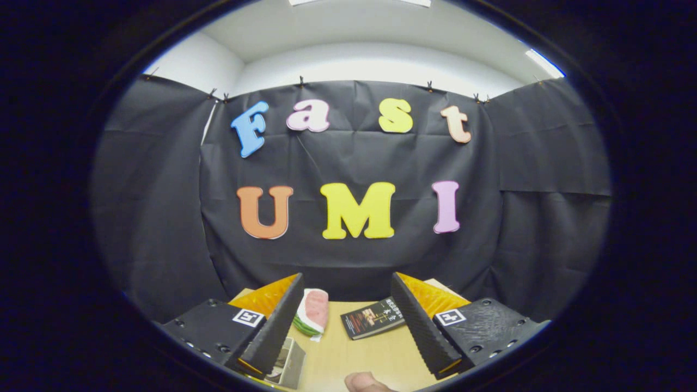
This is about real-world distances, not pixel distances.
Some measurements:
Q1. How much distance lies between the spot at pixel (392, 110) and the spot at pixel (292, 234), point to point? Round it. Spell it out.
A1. ninety-five centimetres

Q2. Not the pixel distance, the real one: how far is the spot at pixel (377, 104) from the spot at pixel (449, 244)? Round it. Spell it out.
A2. one hundred centimetres

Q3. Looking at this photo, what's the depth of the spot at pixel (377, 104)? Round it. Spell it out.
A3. eighty-six centimetres

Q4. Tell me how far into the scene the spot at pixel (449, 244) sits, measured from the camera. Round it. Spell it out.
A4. eighty-four centimetres

